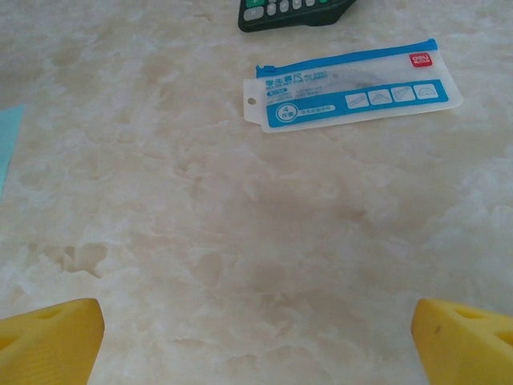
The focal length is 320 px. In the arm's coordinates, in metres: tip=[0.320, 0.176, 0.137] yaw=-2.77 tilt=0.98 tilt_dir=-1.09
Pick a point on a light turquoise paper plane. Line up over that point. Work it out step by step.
Light turquoise paper plane: pixel (10, 116)
Going straight down, the gripper lands at: (290, 347)
Gap right in the picture ≈ -0.302 m
Gap up in the picture ≈ 0.239 m
Picture right, in the arm's axes = (cos(yaw), sin(yaw)) = (cos(-2.77), sin(-2.77)) = (-0.932, -0.363)
Picture up, in the arm's axes = (-sin(yaw), cos(yaw)) = (0.363, -0.932)
Move = gap right * picture right + gap up * picture up = -0.302 * (-0.932, -0.363) + 0.239 * (0.363, -0.932) = (0.368, -0.113) m
New position = tip + move = (0.320, 0.176) + (0.368, -0.113) = (0.688, 0.063) m
Distance to move = sqrt(0.368^2 + (-0.113)^2) = 0.385 m
Lined up before moving (within 0.02 m)? 0.385 >= 0.02, so no
